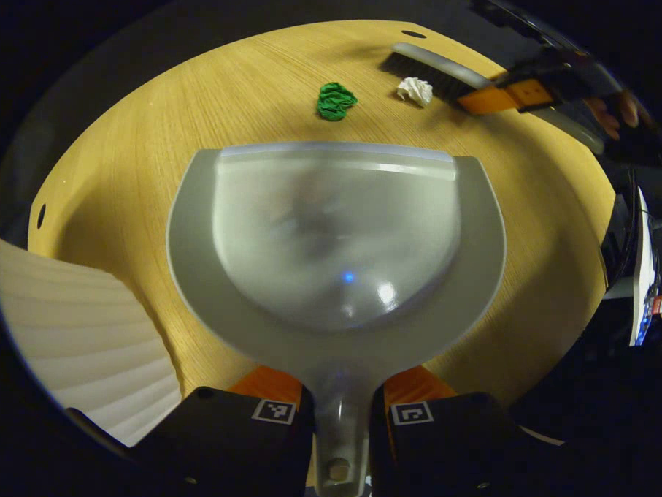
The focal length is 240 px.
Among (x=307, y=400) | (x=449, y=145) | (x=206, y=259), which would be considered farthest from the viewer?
(x=449, y=145)

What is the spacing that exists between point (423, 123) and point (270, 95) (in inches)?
5.86

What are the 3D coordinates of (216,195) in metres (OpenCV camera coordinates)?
(-0.078, -0.040, 0.141)

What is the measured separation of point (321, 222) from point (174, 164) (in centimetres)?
14.9

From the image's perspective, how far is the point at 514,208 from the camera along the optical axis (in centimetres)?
17.6

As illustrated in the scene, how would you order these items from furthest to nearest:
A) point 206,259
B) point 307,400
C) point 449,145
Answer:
point 449,145 > point 206,259 > point 307,400

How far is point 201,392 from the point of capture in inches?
2.51

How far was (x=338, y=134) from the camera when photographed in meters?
0.170

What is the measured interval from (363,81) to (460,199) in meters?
0.173

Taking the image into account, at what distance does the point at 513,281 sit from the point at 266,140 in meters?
0.258

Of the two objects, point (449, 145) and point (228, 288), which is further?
point (449, 145)

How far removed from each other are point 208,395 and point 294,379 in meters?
0.041

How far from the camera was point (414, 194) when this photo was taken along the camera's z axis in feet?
0.453

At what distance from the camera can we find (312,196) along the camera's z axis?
0.139 m

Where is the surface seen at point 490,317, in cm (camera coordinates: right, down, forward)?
(13.7, 6.8, 16.0)

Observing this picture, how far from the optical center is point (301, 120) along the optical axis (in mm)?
170

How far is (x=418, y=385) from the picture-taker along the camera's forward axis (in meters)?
0.080

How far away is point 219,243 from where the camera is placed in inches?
5.43

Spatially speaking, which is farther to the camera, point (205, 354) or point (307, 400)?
point (205, 354)

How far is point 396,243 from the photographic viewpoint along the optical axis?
0.447 feet

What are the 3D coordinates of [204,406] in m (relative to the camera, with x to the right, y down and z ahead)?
(-0.046, 0.063, 0.055)

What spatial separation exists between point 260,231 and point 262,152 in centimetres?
5.8

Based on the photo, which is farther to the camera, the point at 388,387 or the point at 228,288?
the point at 228,288
